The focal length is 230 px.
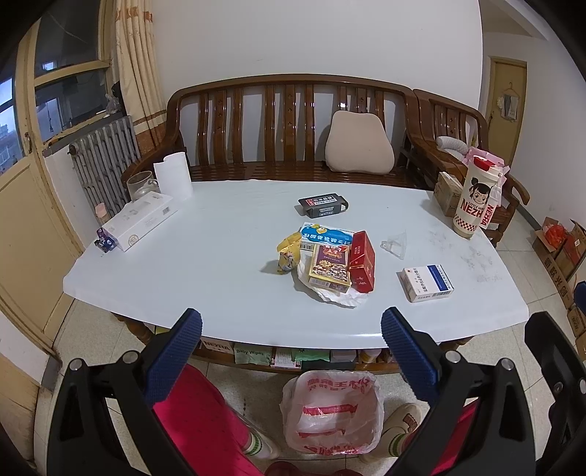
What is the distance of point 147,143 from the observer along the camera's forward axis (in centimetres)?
108.5

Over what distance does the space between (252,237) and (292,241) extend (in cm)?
16.3

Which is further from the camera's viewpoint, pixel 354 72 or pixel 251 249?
pixel 354 72

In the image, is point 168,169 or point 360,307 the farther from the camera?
point 168,169

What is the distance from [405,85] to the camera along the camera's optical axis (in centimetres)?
108.2

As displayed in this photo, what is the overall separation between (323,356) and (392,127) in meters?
1.448

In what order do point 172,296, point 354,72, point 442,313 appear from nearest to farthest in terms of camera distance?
point 442,313
point 172,296
point 354,72

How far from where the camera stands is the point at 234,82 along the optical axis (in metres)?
1.126

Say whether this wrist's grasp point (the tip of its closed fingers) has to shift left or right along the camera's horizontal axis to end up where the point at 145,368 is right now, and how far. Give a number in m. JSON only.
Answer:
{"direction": "left", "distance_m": 0.052}

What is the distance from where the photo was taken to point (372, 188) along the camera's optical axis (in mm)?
598

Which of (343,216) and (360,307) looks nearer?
(360,307)

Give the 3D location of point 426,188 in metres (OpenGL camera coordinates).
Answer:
(0.787, 0.335, -1.104)

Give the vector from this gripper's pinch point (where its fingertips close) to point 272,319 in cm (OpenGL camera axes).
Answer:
(-2.6, -7.0, -18.0)

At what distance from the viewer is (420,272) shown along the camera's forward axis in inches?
13.14

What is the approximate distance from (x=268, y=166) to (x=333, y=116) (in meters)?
0.509

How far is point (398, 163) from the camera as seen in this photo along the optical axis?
1348mm

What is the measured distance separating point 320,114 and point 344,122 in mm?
206

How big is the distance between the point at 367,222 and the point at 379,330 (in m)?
0.259

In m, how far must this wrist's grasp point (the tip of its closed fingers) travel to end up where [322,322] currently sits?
0.193

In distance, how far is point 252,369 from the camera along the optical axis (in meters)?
0.576

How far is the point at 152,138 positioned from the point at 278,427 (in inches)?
63.47

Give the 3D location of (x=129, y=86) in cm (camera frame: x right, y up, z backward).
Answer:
(-95.7, 94.6, -81.0)

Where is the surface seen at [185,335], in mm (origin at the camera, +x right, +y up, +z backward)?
(-48, -41, -89)

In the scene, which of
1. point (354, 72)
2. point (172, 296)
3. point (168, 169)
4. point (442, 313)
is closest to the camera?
point (442, 313)

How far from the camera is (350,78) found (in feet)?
3.582

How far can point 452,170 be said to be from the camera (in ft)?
2.576

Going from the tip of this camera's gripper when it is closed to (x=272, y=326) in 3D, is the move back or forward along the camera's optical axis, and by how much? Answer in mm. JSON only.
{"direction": "forward", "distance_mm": 171}
